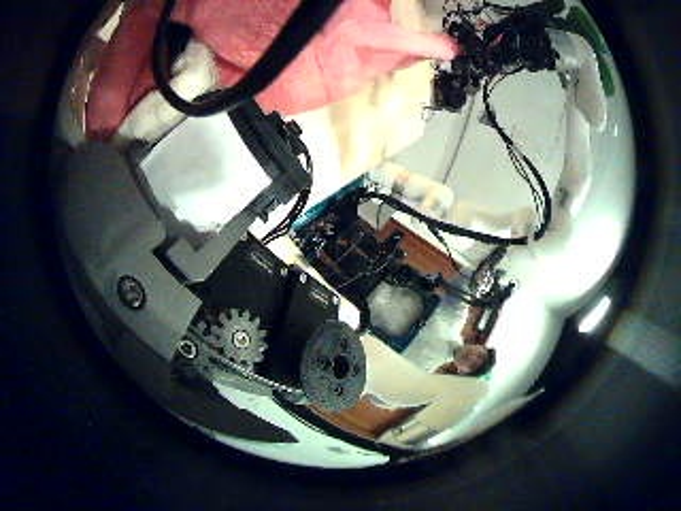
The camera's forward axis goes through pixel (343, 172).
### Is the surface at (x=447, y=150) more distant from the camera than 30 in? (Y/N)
Y

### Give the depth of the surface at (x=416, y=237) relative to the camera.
about 63 in

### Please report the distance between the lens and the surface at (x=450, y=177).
about 48 in

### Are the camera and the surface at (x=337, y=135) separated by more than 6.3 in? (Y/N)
Y

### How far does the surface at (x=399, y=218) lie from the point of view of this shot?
about 70 in

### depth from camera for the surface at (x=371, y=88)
about 15 in

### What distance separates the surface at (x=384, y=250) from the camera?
about 16 in

